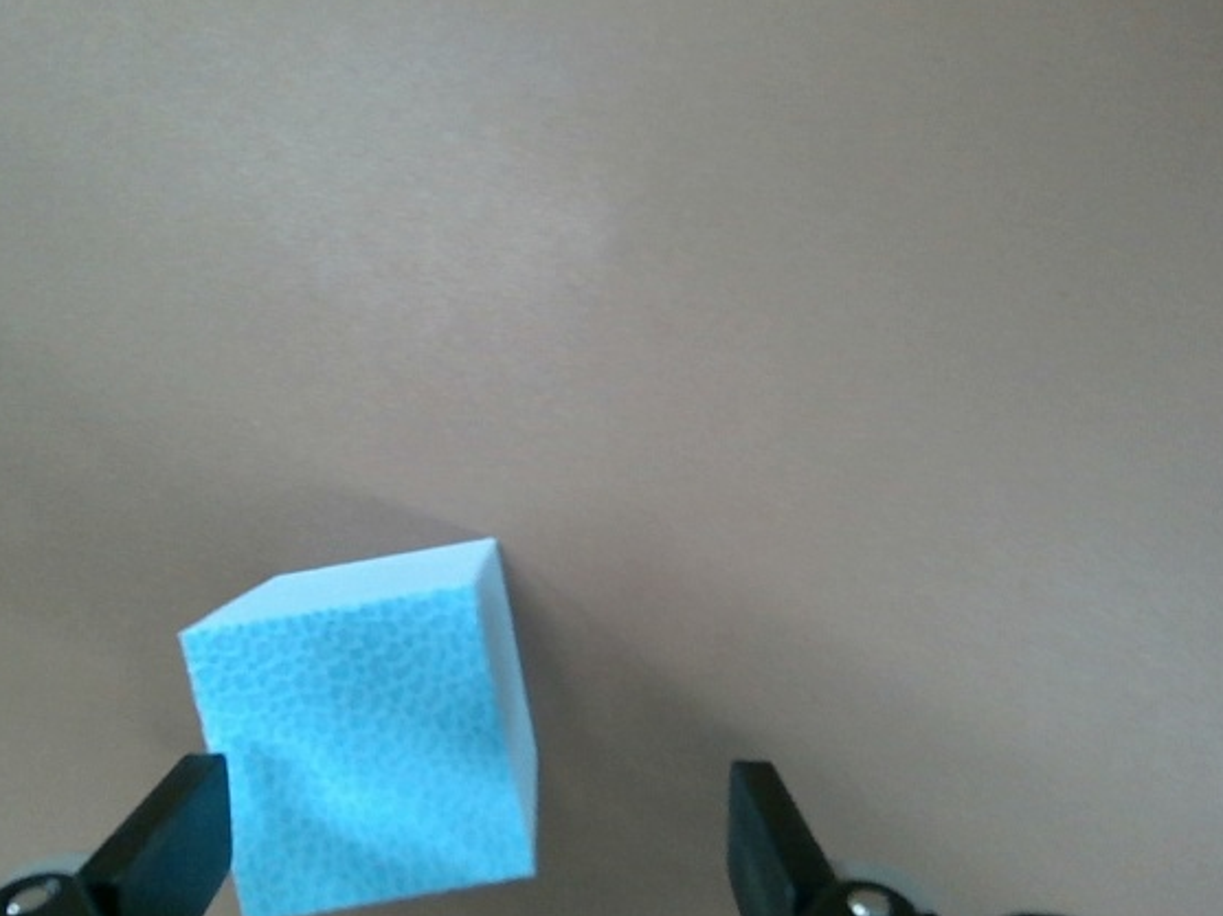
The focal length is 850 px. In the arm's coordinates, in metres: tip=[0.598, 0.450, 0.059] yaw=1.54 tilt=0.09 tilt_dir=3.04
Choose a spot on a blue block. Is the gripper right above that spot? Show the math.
Blue block: at (358, 686)
Going straight down, the gripper lands at: (487, 778)
Gap right in the image ≈ -0.024 m
Gap up in the image ≈ 0.018 m
Image right, in the arm's axes = (cos(yaw), sin(yaw)) = (cos(1.54), sin(1.54)) = (0.031, 1.000)
Image up, in the arm's axes = (-sin(yaw), cos(yaw)) = (-1.000, 0.031)
Move = gap right · image right + gap up · image up = -0.024 · (0.031, 1.000) + 0.018 · (-1.000, 0.031) = (-0.019, -0.023) m
Target = tip + move = (0.598, 0.450) + (-0.019, -0.023) = (0.579, 0.427) m
Distance to move = √((-0.019)² + (-0.023)²) = 0.030 m
Lined up (within 0.02 m)? 0.030 ≥ 0.02, so no
